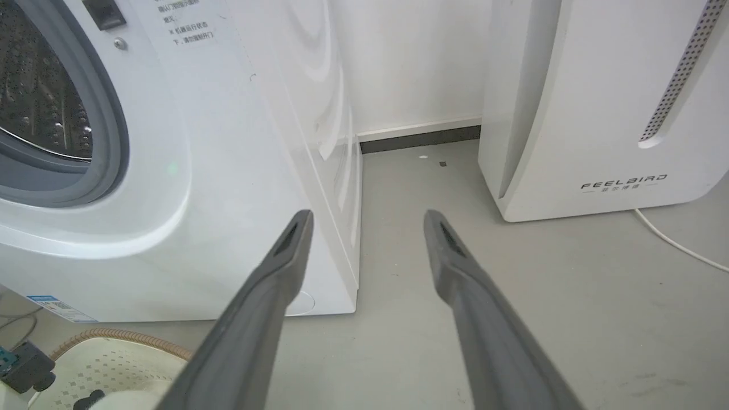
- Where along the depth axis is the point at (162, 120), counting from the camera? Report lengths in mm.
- Looks like 254 mm.
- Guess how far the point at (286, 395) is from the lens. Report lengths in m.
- Depth: 0.425 m.
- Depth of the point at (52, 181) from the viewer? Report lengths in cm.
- Looks like 34.7 cm.
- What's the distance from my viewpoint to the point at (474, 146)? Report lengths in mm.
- Somewhere near 781 mm.
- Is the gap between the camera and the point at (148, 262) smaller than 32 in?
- Yes
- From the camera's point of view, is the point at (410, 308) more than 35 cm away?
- Yes
